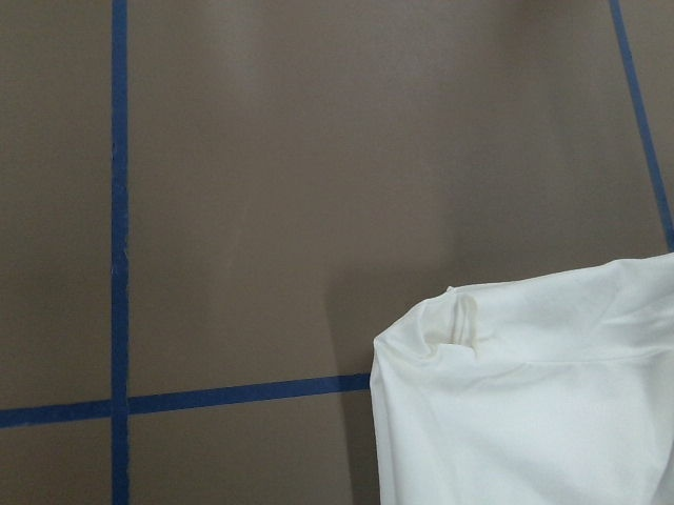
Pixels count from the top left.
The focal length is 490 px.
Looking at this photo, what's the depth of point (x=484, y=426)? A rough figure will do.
Maybe 31 cm.
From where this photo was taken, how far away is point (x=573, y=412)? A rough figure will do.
Estimated at 32 cm.
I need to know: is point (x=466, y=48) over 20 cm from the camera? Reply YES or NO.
YES
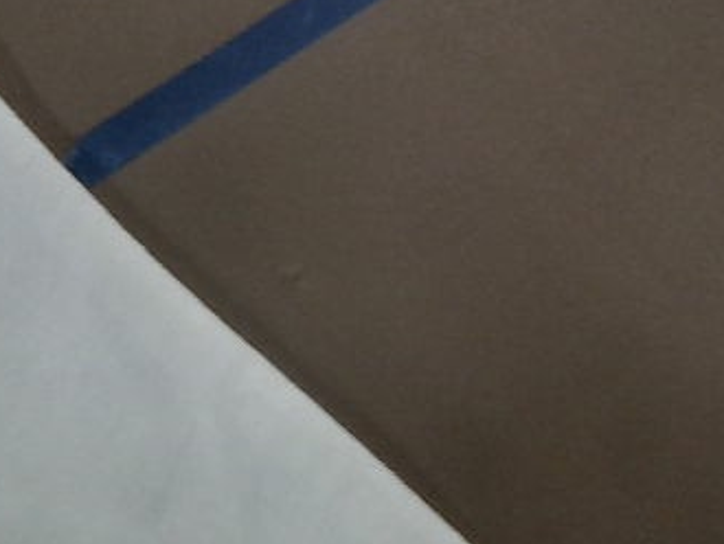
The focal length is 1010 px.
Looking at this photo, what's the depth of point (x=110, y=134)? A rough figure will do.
Maybe 19 cm.
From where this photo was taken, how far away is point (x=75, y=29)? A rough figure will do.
Estimated at 20 cm.
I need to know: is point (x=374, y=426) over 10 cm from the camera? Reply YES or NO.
YES
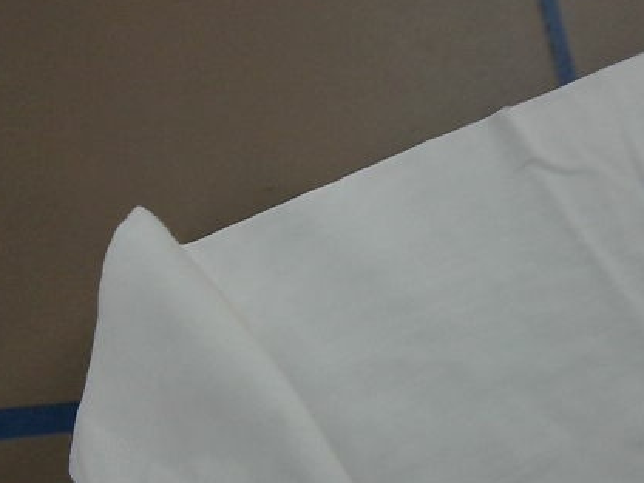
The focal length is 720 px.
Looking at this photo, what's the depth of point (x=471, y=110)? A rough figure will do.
Maybe 33 cm.
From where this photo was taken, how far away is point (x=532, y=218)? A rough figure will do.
Estimated at 31 cm.
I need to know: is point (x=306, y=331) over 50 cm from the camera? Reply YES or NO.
NO
